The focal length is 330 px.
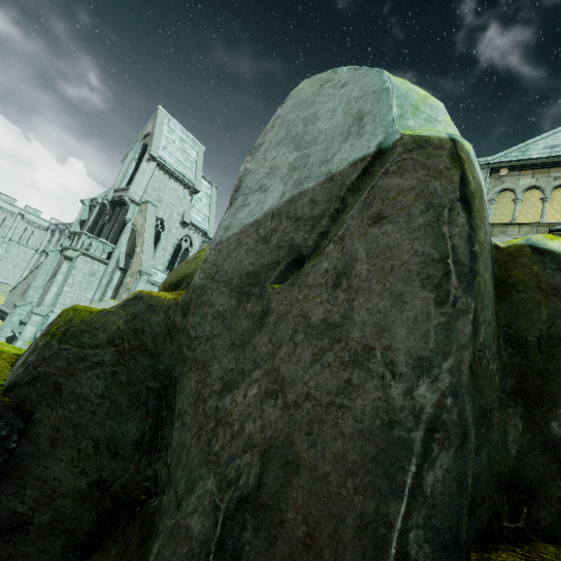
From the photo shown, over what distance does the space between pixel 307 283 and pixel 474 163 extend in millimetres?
1579

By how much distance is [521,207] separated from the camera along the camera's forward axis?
800 inches

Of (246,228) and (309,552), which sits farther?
(246,228)

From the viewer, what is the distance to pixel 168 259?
30.9 m

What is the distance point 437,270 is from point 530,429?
0.94 m

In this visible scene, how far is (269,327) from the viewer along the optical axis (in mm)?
2030

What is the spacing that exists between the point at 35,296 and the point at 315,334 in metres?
30.7

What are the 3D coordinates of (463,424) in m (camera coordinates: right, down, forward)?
(0.81, 0.63, 1.40)

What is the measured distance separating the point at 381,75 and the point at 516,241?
1.69 m

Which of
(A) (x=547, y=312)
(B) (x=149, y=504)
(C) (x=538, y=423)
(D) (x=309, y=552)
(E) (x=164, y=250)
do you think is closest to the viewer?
(D) (x=309, y=552)

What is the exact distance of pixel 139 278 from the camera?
945 inches

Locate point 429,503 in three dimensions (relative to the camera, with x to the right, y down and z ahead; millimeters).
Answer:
(623, 932, 1323)

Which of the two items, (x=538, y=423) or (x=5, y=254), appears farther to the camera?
(x=5, y=254)

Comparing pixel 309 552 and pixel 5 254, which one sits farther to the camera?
pixel 5 254

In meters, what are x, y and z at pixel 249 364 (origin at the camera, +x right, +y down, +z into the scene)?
(-0.18, 0.50, 1.96)

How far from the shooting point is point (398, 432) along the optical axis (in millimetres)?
1405

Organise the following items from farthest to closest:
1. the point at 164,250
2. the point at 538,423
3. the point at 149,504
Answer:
the point at 164,250 > the point at 149,504 > the point at 538,423

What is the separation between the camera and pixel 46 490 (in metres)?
2.29

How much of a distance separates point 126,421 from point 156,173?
30.5 meters

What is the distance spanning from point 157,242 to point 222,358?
110 feet

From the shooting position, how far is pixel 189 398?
2.17 metres

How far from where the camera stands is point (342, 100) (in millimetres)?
2812

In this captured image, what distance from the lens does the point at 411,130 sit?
2.39 m
